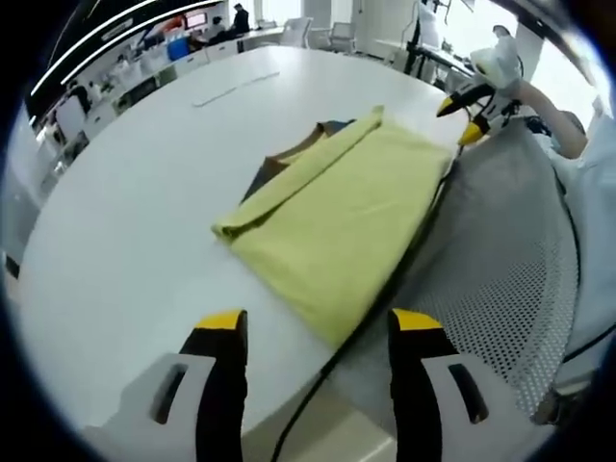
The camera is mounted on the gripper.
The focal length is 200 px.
How much farther into the scene does the thin pale strip at 236,89 lie than the yellow garment at 337,207? Reply in plain English.
That's about 0.221 metres.
Need to know if the spot at pixel 205,221 is further from the camera than the spot at pixel 355,284. Write 1 for yes and 0 for no.
1
Not the pixel distance, the real one: how far is the spot at pixel 205,221 from the spot at pixel 355,284? Reply in plain English.
Roughly 0.189 metres.
Measure the thin pale strip at 236,89 to the yellow garment at 337,207, straight line. Reply in plain English.
Estimated: 0.499 metres.
What's the range from the camera to the spot at pixel 165,111? Reply in plain English.
Somewhere near 0.424 metres.
Along the viewing direction, how far away is the spot at pixel 253,89? Reply in plain English.
It's 0.446 metres away.
Which is closer to the camera if you compare the spot at pixel 417,134 and the spot at pixel 294,162? Reply in plain English.
the spot at pixel 294,162
